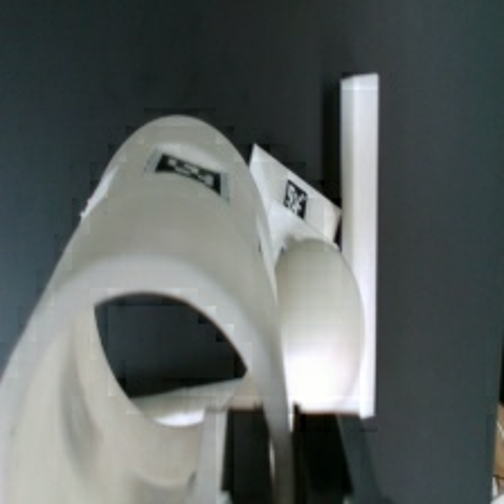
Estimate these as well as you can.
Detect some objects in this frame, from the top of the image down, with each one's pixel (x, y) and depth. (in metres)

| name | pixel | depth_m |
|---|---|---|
| white plastic bar | [358, 93] | 0.290 |
| white plastic bar | [280, 187] | 0.307 |
| white rounded plastic part | [320, 304] | 0.194 |
| white plastic bar | [181, 406] | 0.319 |

